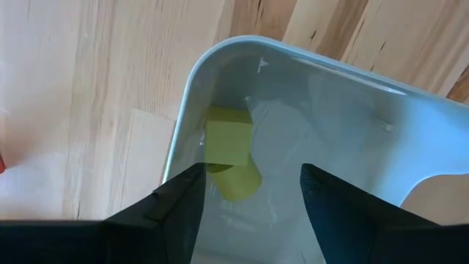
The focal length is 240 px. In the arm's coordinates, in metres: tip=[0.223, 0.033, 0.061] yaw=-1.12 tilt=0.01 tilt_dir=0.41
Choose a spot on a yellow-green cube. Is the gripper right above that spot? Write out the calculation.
Yellow-green cube: pixel (229, 136)
Going straight down, the gripper lands at: (252, 142)
Gap right in the image ≈ -0.015 m
Gap up in the image ≈ 0.004 m
Image right, in the arm's axes = (cos(yaw), sin(yaw)) = (cos(-1.12), sin(-1.12)) = (0.436, -0.900)
Image up, in the arm's axes = (-sin(yaw), cos(yaw)) = (0.900, 0.436)
Move = gap right × image right + gap up × image up = -0.015 × (0.436, -0.900) + 0.004 × (0.900, 0.436) = (-0.003, 0.015) m
Target = tip + move = (0.223, 0.033) + (-0.003, 0.015) = (0.220, 0.048) m
Length of the move = √((-0.003)² + 0.015²) = 0.015 m
Lined up (within 0.02 m)? 0.015 < 0.02, so yes
